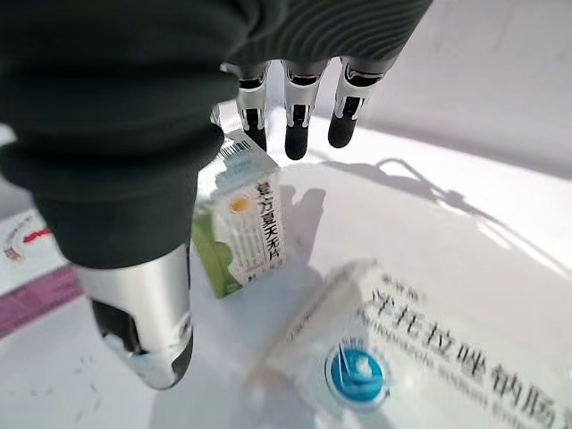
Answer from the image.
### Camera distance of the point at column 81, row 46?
3.9 centimeters

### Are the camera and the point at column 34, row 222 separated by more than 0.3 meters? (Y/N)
N

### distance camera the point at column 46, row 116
4.0 centimeters

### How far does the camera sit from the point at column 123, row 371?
12.2 centimeters

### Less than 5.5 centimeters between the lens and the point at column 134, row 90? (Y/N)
Y

